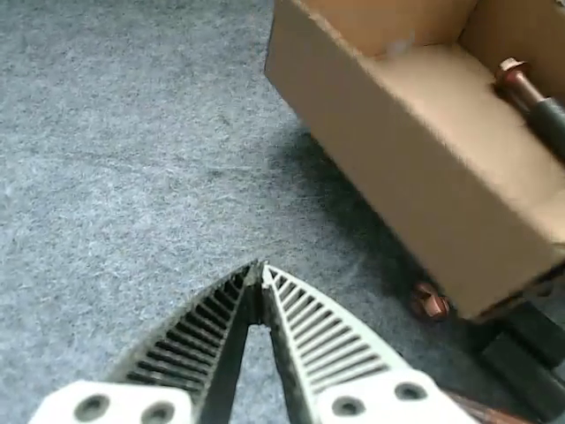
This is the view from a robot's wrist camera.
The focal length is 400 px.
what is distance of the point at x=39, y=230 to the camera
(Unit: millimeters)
204 millimeters from the camera.

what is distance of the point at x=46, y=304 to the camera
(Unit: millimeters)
186 millimeters from the camera.

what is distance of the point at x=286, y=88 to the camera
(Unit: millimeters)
211 millimeters from the camera.

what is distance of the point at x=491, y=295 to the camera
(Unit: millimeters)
141 millimeters from the camera.

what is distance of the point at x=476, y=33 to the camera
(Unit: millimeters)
263 millimeters from the camera.

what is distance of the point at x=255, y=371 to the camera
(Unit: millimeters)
170 millimeters from the camera.

